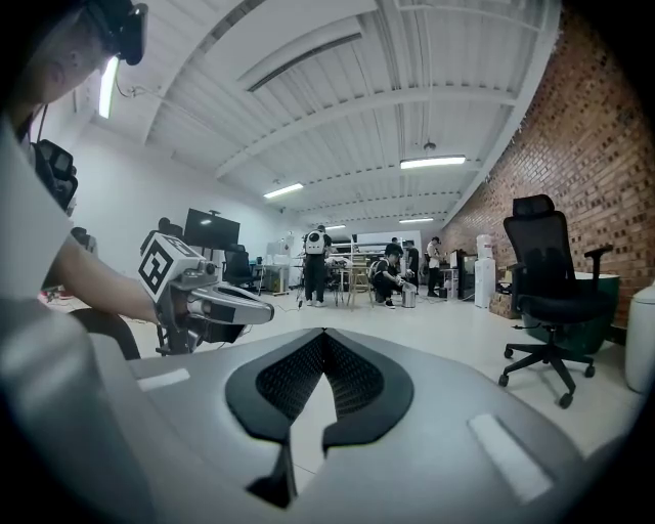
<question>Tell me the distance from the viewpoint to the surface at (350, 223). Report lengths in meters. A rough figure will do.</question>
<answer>Looks like 5.92 m.</answer>
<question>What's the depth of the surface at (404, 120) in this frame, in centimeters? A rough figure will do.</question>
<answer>The camera is 180 cm from the surface at (404, 120).</answer>
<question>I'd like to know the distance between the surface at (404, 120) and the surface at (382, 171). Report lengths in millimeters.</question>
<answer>Around 1279 mm.</answer>
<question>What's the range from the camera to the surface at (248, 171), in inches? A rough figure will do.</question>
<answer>Roughly 124 in from the viewpoint.</answer>
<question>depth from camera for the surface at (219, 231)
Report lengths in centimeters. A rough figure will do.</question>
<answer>It's about 290 cm away.</answer>
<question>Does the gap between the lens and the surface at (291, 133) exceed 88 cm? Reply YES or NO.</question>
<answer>YES</answer>
